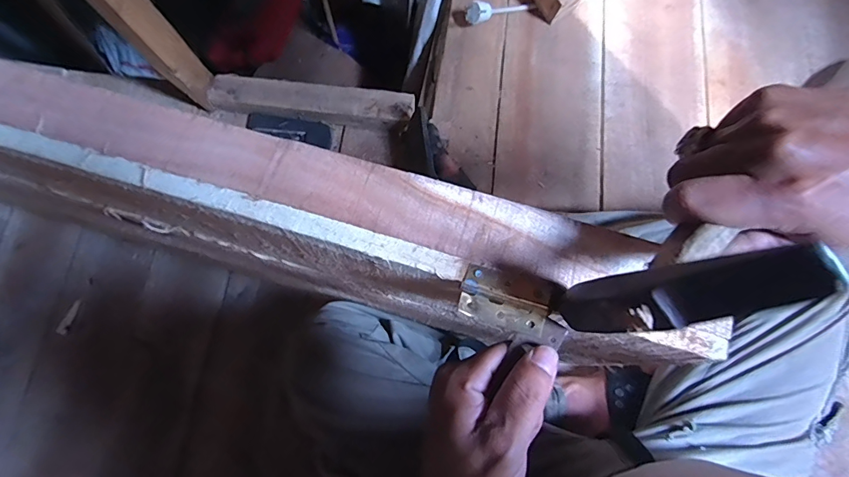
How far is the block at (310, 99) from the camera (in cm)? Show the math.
Edge pixels: (206, 92), (412, 112)
Real size: about 35.7 cm
Size in pixels = sqrt((412 - 206)^2 + (112 - 92)^2) = 207 px
Focal length: about 430 px
Depth = focal length * real size / size in pixels = 430 * 35.7 / 207 = 74.2 cm
